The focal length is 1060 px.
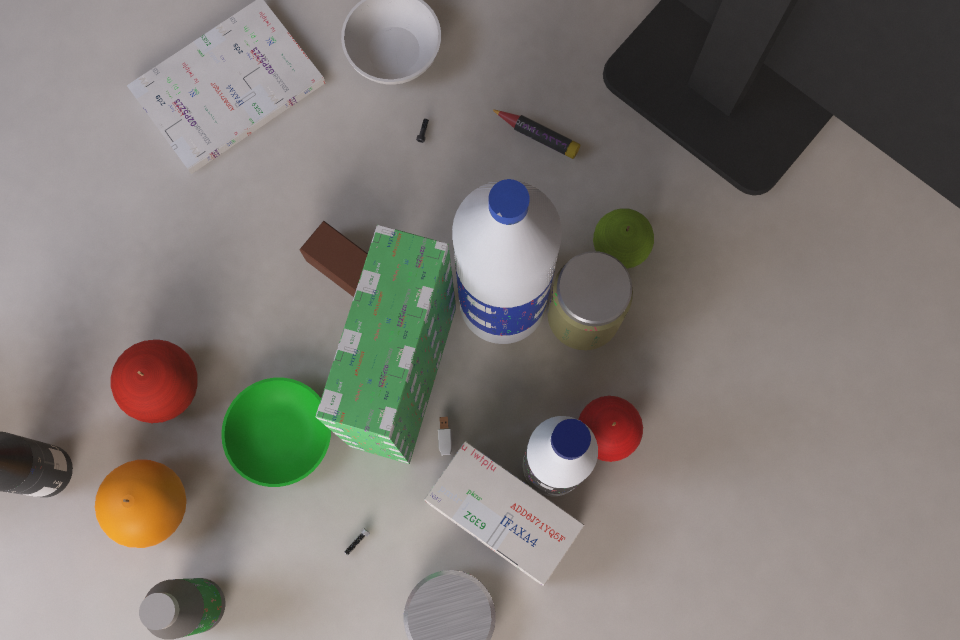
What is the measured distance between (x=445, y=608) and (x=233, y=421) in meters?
0.27

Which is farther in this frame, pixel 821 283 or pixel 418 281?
pixel 821 283

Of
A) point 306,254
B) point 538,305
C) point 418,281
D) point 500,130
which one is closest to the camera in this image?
point 418,281

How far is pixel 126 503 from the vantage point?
3.142 ft

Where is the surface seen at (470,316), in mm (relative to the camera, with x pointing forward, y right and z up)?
(1007, -9, 3)

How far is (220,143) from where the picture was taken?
1.10m

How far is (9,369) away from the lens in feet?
3.49

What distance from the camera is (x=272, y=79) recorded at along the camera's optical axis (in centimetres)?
111.7

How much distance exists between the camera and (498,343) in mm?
1065

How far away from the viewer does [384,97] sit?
112.7 cm

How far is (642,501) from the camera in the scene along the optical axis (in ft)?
3.38

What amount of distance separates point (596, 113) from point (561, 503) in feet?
1.34

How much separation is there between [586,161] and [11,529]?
681 millimetres

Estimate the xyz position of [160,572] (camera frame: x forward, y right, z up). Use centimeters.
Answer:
(101.7, -30.7, -24.3)

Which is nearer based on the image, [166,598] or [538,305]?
[166,598]

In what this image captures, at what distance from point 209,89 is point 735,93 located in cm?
54.4

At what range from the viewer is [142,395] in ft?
3.23
